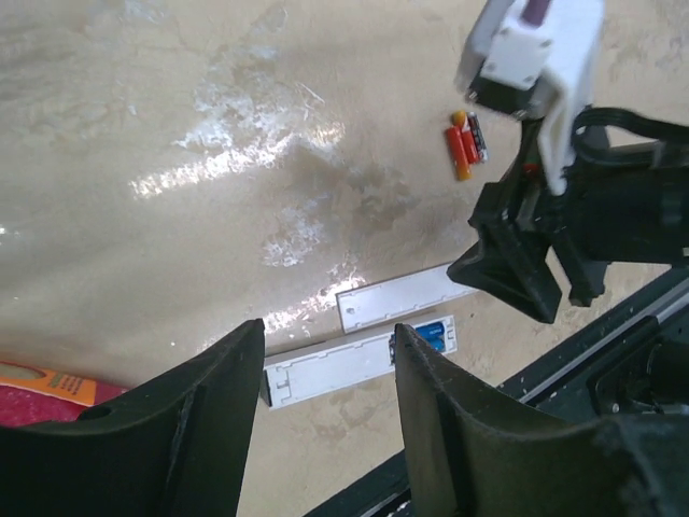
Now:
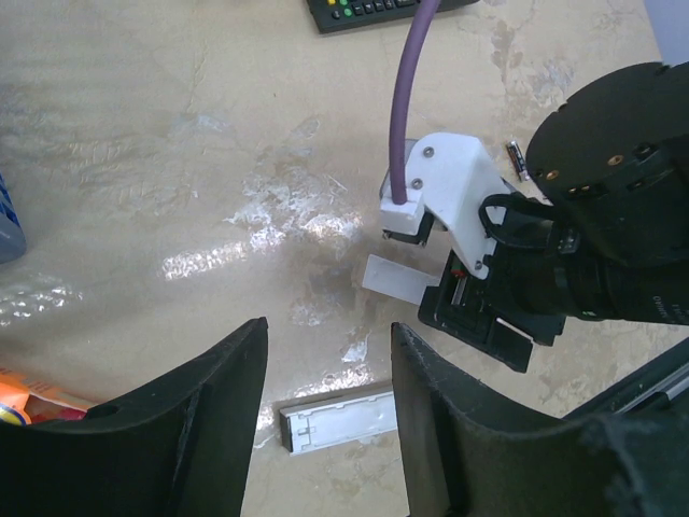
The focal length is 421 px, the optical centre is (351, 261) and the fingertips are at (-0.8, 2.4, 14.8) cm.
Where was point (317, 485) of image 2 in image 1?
[300, 433]
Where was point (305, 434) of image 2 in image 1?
[284, 387]
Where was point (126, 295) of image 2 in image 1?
[57, 241]
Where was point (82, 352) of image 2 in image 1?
[10, 312]
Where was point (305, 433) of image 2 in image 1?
[284, 386]
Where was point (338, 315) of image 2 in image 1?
[318, 252]
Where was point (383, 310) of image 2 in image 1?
[369, 244]
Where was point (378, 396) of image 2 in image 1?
[364, 342]
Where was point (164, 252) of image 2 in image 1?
[100, 186]
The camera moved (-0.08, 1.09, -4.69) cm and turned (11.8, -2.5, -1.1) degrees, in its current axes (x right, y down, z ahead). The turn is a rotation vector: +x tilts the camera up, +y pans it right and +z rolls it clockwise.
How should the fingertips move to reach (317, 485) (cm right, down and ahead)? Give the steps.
In image 1: (300, 433)
Lens distortion: small
Without the rotation = (300, 433) rotated by (-11.8, 2.5, 1.1) degrees = (309, 543)
Parallax in y = 543 − 485 = 58 px
Pixels from centre = 543 − 261 = 282 px
Depth = (focal length × move down − pixels from centre × move ahead) ÷ parallax = (421 × 1.09 − 282 × (-4.69)) ÷ 58 = (458.89 − (-1322.58)) ÷ 58 = 1781.47 ÷ 58 = 30.7 cm
Right of the camera = (x − centre x) × depth ÷ focal length = (317 − 351) × 30.7 ÷ 421 = -2.5 cm
Down from the camera = (y − centre y) × depth ÷ focal length = (485 − 261) × 30.7 ÷ 421 = 16.3 cm
Offset = (right, down, depth) − fingertips = (-2.5, 16.3, 30.7) − (-0.8, 2.4, 14.8) = (-1.7, 13.9, 15.9) cm
Between the fingers? no
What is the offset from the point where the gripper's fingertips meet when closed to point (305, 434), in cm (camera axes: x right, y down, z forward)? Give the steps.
In image 1: (284, 387)
Lens distortion: small
Without the rotation = (284, 387) rotated by (-11.8, 2.5, 1.1) degrees = (294, 487)
Parallax in y = 487 − 434 = 53 px
Pixels from centre = 487 − 261 = 226 px
Depth = (focal length × move down − pixels from centre × move ahead) ÷ parallax = (421 × 1.09 − 226 × (-4.69)) ÷ 53 = (458.89 − (-1059.94)) ÷ 53 = 1518.83 ÷ 53 = 28.7 cm
Right of the camera = (x − centre x) × depth ÷ focal length = (305 − 351) × 28.7 ÷ 421 = -3.1 cm
Down from the camera = (y − centre y) × depth ÷ focal length = (434 − 261) × 28.7 ÷ 421 = 11.8 cm
Offset = (right, down, depth) − fingertips = (-3.1, 11.8, 28.7) − (-0.8, 2.4, 14.8) = (-2.3, 9.4, 13.9) cm
Between the fingers? no
